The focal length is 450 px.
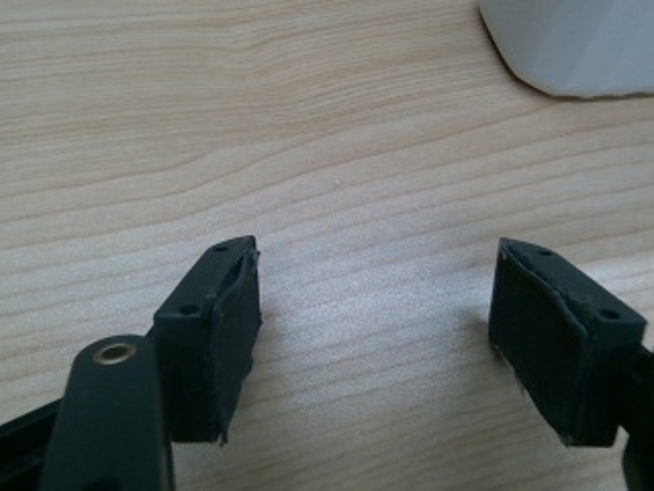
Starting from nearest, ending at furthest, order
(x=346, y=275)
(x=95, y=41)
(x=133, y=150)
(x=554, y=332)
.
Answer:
(x=554, y=332) < (x=346, y=275) < (x=133, y=150) < (x=95, y=41)

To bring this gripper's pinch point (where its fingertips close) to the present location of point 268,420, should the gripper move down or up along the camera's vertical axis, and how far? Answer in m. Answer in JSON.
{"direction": "down", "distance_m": 0.030}

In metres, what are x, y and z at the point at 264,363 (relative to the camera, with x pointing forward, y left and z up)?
(0.102, 0.014, -0.027)

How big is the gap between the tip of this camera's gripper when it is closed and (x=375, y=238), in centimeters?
1.1

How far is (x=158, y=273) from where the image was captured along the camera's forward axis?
0.375 feet

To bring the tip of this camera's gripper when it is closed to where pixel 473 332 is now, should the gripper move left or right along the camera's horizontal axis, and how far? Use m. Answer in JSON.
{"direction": "right", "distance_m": 0.024}

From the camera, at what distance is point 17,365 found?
102 mm

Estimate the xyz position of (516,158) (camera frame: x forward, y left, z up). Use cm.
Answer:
(13.3, -5.7, 2.6)

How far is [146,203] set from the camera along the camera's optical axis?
0.411 feet

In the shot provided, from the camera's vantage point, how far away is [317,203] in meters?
0.12

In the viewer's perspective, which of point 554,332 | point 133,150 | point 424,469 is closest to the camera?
point 554,332

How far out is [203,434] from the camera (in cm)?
7.1

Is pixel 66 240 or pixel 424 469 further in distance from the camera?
pixel 66 240

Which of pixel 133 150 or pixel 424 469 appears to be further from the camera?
pixel 133 150

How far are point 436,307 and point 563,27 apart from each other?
90 mm

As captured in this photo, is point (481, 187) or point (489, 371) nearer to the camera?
point (489, 371)

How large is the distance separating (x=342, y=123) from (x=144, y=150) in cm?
6.1

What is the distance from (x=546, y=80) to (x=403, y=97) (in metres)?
0.04

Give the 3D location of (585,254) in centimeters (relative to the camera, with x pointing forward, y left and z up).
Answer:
(11.6, -6.9, -0.2)

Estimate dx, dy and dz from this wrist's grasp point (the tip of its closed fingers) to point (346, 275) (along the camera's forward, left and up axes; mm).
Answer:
(0, 6, 0)

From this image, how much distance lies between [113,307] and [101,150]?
0.177 feet

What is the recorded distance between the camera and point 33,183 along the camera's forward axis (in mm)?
129

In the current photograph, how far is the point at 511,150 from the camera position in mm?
135

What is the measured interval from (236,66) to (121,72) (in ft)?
0.13

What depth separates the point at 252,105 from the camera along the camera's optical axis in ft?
0.48

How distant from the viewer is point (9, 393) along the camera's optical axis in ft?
0.33

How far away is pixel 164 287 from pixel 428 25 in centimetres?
13.4
